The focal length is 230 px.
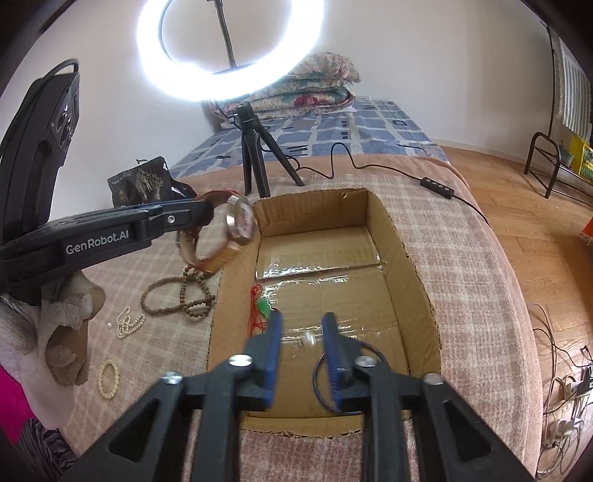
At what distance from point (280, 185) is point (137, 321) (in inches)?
14.44

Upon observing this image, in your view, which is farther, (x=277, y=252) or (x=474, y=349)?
(x=277, y=252)

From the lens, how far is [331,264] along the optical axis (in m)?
0.28

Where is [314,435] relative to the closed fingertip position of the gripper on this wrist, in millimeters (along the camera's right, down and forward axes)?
(9, 66, -27)

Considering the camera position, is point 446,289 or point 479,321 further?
point 446,289

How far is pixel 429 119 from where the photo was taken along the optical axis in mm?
1190

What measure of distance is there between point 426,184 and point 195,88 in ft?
1.40

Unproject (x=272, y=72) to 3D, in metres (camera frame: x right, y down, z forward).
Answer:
(-0.034, -0.248, 0.230)

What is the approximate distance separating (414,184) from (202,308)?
16.47 inches

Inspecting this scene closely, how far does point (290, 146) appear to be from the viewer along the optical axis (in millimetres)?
665

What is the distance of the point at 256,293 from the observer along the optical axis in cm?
26.5

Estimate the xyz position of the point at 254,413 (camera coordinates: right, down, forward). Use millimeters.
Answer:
(-39, 143, 170)

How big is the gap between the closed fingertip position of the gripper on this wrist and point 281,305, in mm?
124

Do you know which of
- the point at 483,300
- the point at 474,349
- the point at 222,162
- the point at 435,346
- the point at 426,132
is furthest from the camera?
the point at 426,132

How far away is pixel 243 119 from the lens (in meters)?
0.30

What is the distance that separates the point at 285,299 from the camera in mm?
256

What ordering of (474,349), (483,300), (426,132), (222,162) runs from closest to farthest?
(474,349) → (483,300) → (222,162) → (426,132)

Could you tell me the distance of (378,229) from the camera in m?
0.27

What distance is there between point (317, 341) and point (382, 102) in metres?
1.44

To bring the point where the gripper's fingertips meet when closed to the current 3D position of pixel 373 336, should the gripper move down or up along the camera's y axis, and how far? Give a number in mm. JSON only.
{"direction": "down", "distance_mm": 41}

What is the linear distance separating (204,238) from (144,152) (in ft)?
2.10

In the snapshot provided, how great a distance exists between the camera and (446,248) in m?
0.26

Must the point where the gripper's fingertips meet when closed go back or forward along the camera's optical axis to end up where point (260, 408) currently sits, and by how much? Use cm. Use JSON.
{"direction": "back", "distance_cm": 6.8}

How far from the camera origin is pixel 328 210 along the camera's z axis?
0.996 ft

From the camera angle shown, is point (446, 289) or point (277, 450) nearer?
point (277, 450)

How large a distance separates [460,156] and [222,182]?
1.53m

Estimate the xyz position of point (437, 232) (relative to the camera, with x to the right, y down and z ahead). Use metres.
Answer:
(0.204, -0.036, 0.287)
